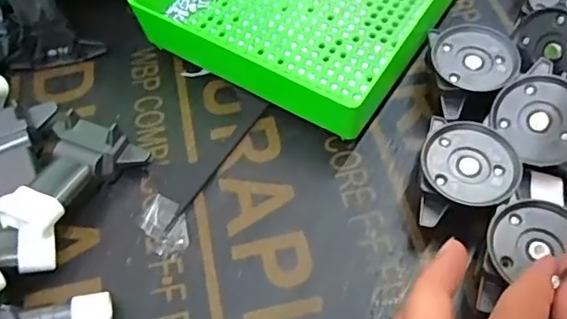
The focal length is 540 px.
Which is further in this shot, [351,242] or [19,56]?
[19,56]

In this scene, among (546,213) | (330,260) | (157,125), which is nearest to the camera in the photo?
(546,213)

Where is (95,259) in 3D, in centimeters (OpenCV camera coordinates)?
(-9.1, 4.8, 25.9)

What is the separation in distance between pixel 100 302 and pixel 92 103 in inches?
4.80

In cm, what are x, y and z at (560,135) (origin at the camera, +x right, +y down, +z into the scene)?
(12.6, -1.1, 24.4)

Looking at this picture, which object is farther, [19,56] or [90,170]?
[19,56]

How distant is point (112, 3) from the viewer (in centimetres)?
34.2

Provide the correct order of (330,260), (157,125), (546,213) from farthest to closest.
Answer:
(157,125) > (330,260) > (546,213)

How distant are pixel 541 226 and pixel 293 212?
11.0cm

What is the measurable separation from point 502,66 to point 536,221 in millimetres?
85

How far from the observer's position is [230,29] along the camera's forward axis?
31.5 cm

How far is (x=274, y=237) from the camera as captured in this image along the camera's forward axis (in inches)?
10.14

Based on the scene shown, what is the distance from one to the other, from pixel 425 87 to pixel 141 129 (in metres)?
0.160

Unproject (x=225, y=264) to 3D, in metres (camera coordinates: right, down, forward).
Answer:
(-0.027, 0.049, 0.253)

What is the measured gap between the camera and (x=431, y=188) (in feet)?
0.779

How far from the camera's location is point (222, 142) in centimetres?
28.8

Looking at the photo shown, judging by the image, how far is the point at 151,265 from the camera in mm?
256

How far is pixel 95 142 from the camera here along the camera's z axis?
0.891ft

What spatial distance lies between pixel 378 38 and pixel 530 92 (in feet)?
0.289

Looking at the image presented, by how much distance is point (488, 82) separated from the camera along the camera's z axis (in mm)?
263

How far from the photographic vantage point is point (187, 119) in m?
0.300

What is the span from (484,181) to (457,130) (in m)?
0.027

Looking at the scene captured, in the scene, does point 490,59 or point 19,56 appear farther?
point 19,56
